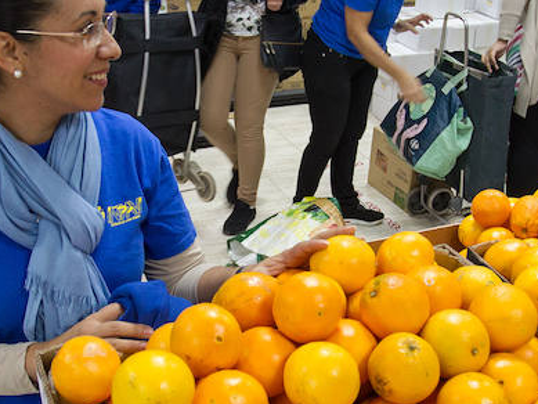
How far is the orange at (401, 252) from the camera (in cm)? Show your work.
Endpoints: (376, 252), (435, 252)
Physical size ≈ 10.9 cm
Size in the image = 435 - 376 = 59 px
Focal length ≈ 760 px
Depth = focal length * physical size / size in the image = 760 * 10.9 / 59 = 140.4 cm
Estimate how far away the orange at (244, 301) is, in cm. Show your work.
Endpoints: (212, 301), (273, 301)
Physical size ≈ 10.3 cm
Size in the image = 273 - 212 = 61 px
Depth = focal length * physical size / size in the image = 760 * 10.3 / 61 = 128.3 cm
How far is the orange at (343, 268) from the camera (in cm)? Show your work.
Endpoints: (325, 248), (372, 278)
Physical size ≈ 9.8 cm
Size in the image = sqrt((372 - 325)^2 + (278 - 248)^2) = 56 px
Depth = focal length * physical size / size in the image = 760 * 9.8 / 56 = 133.0 cm
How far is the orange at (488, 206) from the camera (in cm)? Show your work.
Endpoints: (470, 208), (512, 208)
Physical size ≈ 9.4 cm
Size in the image = 512 - 470 = 42 px
Depth = focal length * physical size / size in the image = 760 * 9.4 / 42 = 170.1 cm
